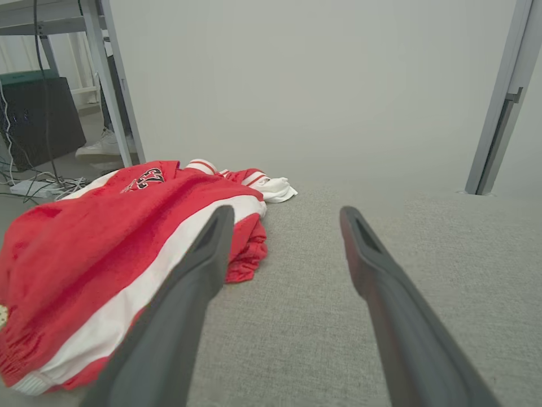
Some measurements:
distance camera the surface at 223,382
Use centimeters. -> Around 19.8 centimeters
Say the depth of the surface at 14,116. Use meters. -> Around 1.555 meters
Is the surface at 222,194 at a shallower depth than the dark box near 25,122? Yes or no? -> Yes
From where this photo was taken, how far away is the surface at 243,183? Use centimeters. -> Around 41.9 centimeters
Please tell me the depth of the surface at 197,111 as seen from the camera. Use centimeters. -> Around 81.5 centimeters
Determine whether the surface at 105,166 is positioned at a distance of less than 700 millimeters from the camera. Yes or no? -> No
